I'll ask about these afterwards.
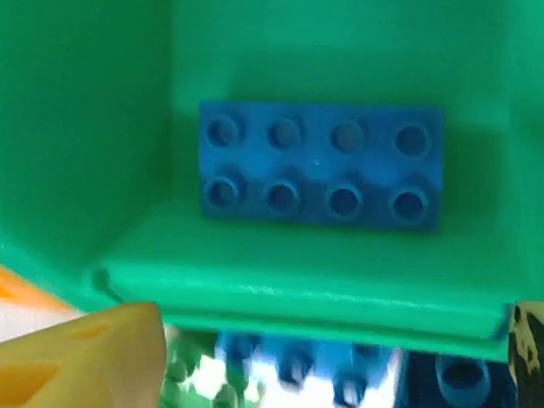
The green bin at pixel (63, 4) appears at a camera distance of 11.4 cm.
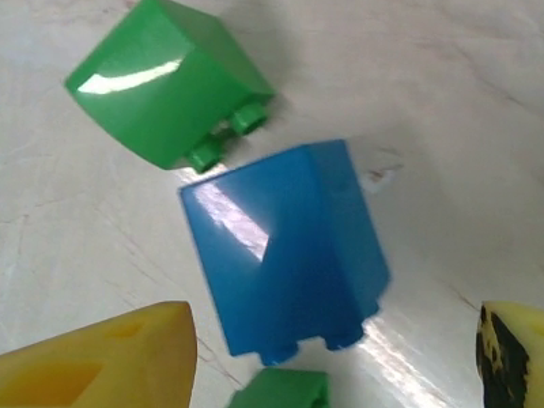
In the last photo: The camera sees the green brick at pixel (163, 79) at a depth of 12.3 cm.
